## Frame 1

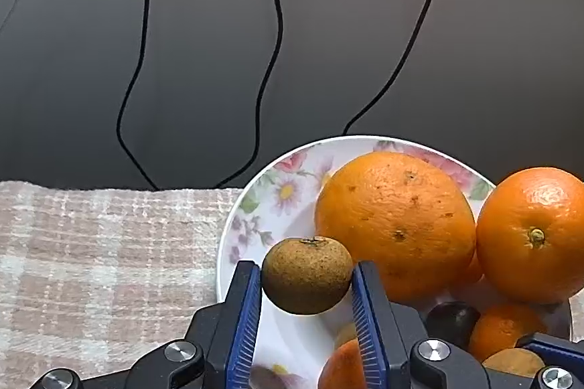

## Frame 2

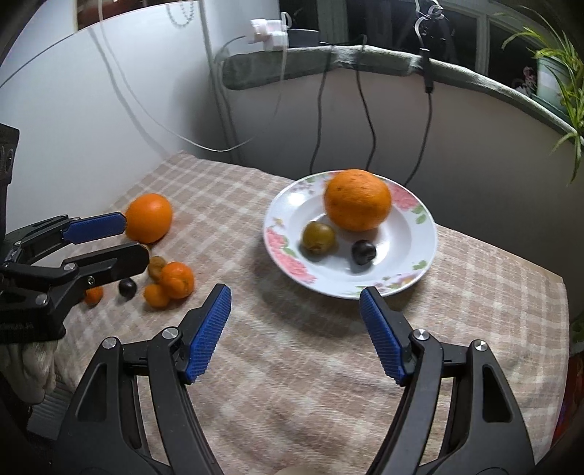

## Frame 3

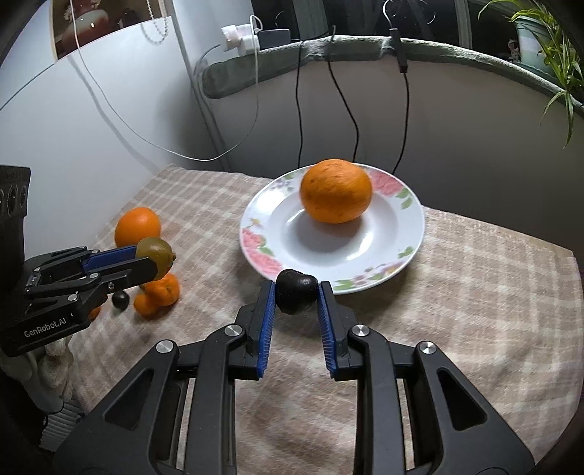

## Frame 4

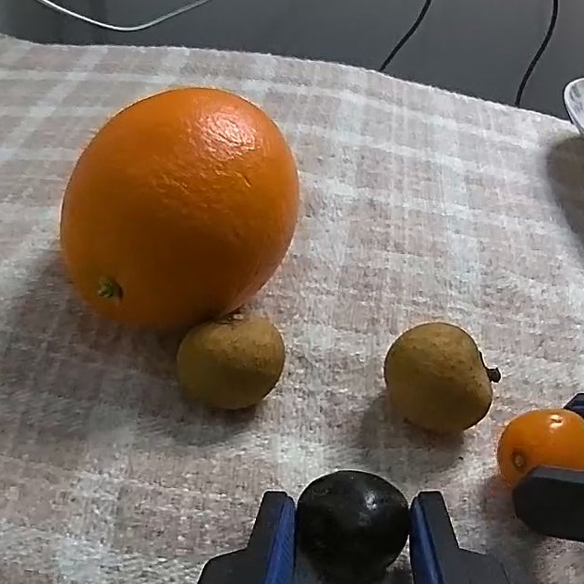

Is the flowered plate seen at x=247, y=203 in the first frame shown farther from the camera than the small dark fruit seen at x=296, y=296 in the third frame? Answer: Yes.
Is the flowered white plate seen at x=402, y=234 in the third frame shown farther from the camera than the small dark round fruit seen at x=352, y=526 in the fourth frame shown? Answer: Yes.
